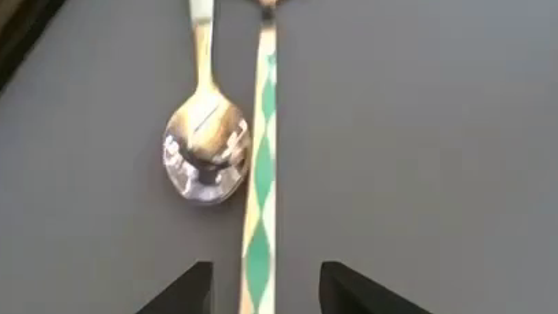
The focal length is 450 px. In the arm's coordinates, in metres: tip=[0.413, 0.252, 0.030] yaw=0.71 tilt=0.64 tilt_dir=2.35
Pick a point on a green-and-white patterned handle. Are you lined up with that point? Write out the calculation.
Green-and-white patterned handle: pixel (259, 211)
Spot straight below the gripper: (263, 288)
Error right in the image ≈ 0.000 m
Error up in the image ≈ 0.024 m
Image right, in the arm's axes = (cos(yaw), sin(yaw)) = (cos(0.71), sin(0.71)) = (0.758, 0.652)
Image up, in the arm's axes = (-sin(yaw), cos(yaw)) = (-0.652, 0.758)
Move = error right × image right + error up × image up = 0.000 × (0.758, 0.652) + 0.024 × (-0.652, 0.758) = (-0.016, 0.018) m
Goal = tip + move = (0.413, 0.252) + (-0.016, 0.018) = (0.397, 0.270) m
Distance to move = √((-0.016)² + 0.018²) = 0.024 m
Lined up (within 0.02 m)? 0.024 ≥ 0.02, so no
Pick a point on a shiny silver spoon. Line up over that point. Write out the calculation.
Shiny silver spoon: pixel (207, 157)
Spot straight below the gripper: (263, 288)
Error right in the image ≈ -0.016 m
Error up in the image ≈ 0.040 m
Image right, in the arm's axes = (cos(yaw), sin(yaw)) = (cos(0.71), sin(0.71)) = (0.758, 0.652)
Image up, in the arm's axes = (-sin(yaw), cos(yaw)) = (-0.652, 0.758)
Move = error right × image right + error up × image up = -0.016 × (0.758, 0.652) + 0.040 × (-0.652, 0.758) = (-0.038, 0.020) m
Goal = tip + move = (0.413, 0.252) + (-0.038, 0.020) = (0.375, 0.272) m
Distance to move = √((-0.038)² + 0.020²) = 0.043 m
Already lined up (within 0.02 m)? 0.043 ≥ 0.02, so no
